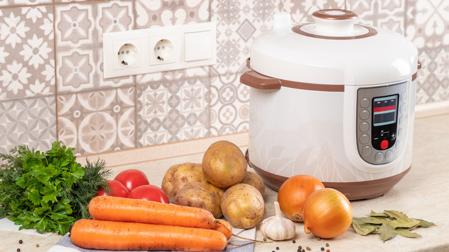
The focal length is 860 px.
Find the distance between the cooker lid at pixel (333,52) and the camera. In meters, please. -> 1.31 m
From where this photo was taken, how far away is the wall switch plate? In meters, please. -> 1.57 m
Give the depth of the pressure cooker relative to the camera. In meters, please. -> 1.32 m
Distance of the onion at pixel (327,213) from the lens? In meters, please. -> 1.25 m
